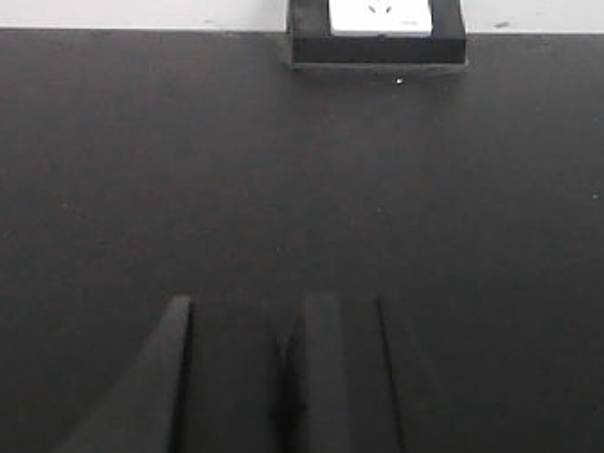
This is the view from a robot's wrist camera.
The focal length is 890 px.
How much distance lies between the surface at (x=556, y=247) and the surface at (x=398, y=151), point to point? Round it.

Approx. 14cm.

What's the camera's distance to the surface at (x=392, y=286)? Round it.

Approx. 44cm.

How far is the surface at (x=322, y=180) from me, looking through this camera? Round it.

Approx. 54cm.

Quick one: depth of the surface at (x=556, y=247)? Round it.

Approx. 48cm.

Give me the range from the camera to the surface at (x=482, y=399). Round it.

Approx. 37cm.

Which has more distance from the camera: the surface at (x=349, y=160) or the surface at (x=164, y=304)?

The surface at (x=349, y=160).

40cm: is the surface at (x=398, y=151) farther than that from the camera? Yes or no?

Yes.

